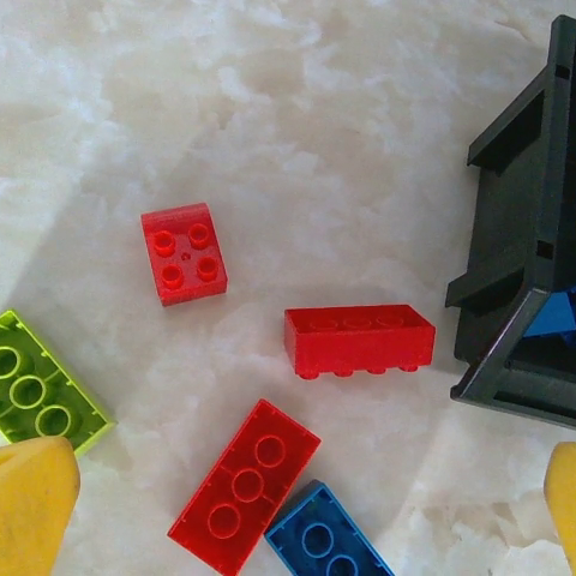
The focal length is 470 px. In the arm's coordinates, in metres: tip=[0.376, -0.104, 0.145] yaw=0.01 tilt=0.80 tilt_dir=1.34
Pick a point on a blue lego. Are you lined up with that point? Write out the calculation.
Blue lego: at (325, 546)
Where the gripper would land, going straight down: (247, 453)
Gap right in the image ≈ 0.033 m
Gap up in the image ≈ -0.036 m
Image right, in the arm's axes = (cos(yaw), sin(yaw)) = (cos(0.01), sin(0.01)) = (1.000, 0.010)
Image up, in the arm's axes = (-sin(yaw), cos(yaw)) = (-0.010, 1.000)
Move = gap right · image right + gap up · image up = 0.033 · (1.000, 0.010) + (-0.036) · (-0.010, 1.000) = (0.033, -0.036) m
New position = tip + move = (0.376, -0.104) + (0.033, -0.036) = (0.409, -0.140) m
Length of the move = √(0.033² + (-0.036)²) = 0.049 m
Lined up (within 0.02 m)? 0.049 ≥ 0.02, so no
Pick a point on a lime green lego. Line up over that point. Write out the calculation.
Lime green lego: at (28, 384)
Where the gripper would land, going straight down: (247, 453)
Gap right in the image ≈ -0.091 m
Gap up in the image ≈ 0.026 m
Image right, in the arm's axes = (cos(yaw), sin(yaw)) = (cos(0.01), sin(0.01)) = (1.000, 0.010)
Image up, in the arm's axes = (-sin(yaw), cos(yaw)) = (-0.010, 1.000)
Move = gap right · image right + gap up · image up = -0.091 · (1.000, 0.010) + 0.026 · (-0.010, 1.000) = (-0.091, 0.025) m
New position = tip + move = (0.376, -0.104) + (-0.091, 0.025) = (0.285, -0.079) m
Length of the move = √((-0.091)² + 0.025²) = 0.094 m
Already lined up (within 0.02 m)? 0.094 ≥ 0.02, so no
